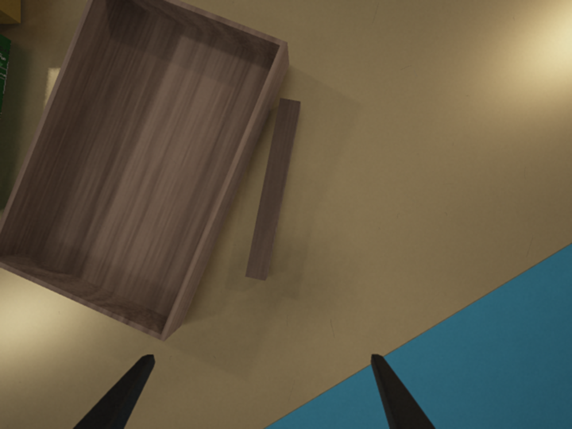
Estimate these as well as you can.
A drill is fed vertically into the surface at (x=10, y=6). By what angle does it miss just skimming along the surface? ~0 deg
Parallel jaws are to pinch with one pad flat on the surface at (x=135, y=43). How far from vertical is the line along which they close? ~0 deg
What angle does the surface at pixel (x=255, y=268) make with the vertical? ~90 deg
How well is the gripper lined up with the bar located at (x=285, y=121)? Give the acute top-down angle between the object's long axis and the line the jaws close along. ~78 deg
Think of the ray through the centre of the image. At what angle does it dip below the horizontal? ~87 deg
